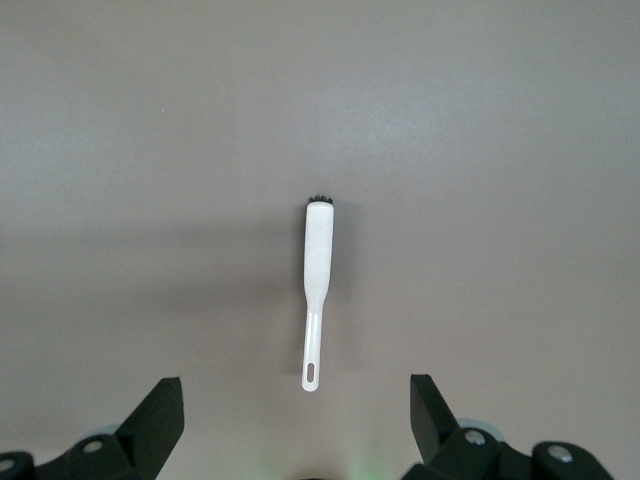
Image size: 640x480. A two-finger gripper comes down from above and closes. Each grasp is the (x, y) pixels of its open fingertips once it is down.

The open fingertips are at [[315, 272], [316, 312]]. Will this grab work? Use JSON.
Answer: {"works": false, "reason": "too_narrow"}

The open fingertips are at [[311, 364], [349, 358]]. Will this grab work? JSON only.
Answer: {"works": false, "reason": "off_balance"}

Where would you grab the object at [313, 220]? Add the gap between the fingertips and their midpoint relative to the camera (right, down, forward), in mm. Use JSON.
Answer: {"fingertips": [[298, 290], [333, 292]], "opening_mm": 54, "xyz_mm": [-10, 76, 590]}

